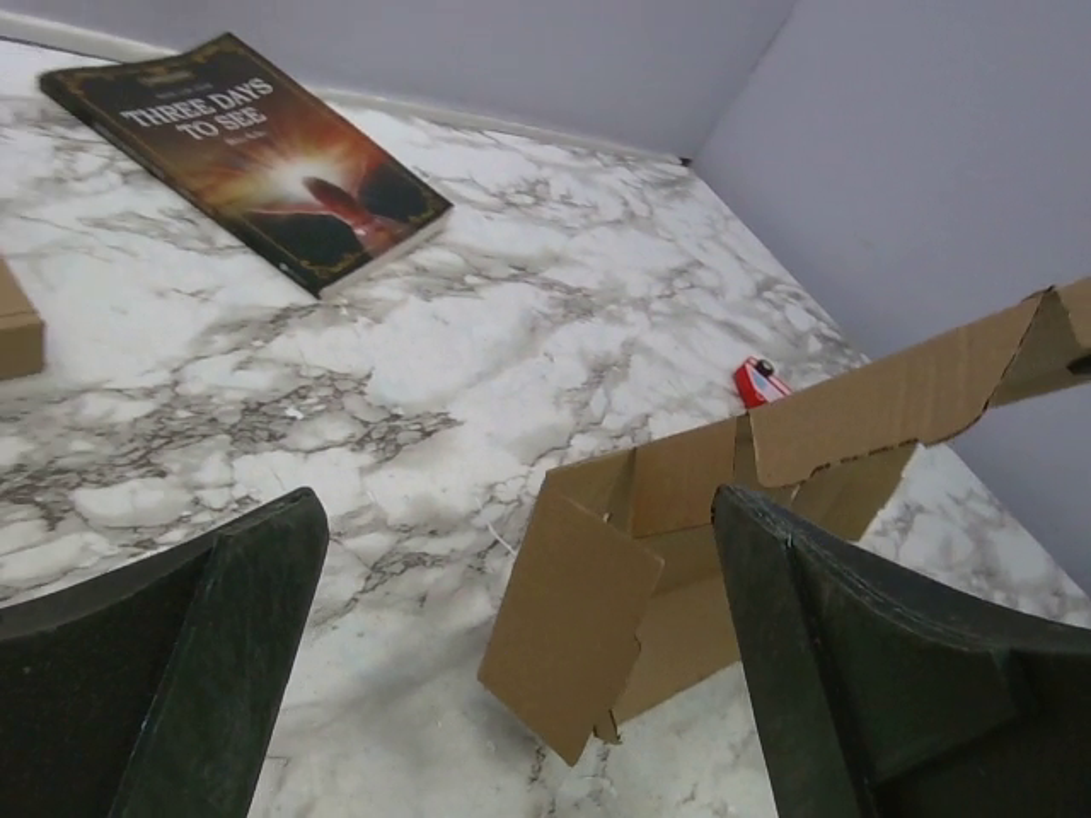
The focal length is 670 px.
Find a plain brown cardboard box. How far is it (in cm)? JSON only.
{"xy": [616, 617], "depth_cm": 21.2}
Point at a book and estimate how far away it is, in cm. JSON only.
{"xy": [210, 118], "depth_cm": 42.8}
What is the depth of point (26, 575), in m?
0.231
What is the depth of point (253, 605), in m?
0.112
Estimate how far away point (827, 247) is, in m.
0.810
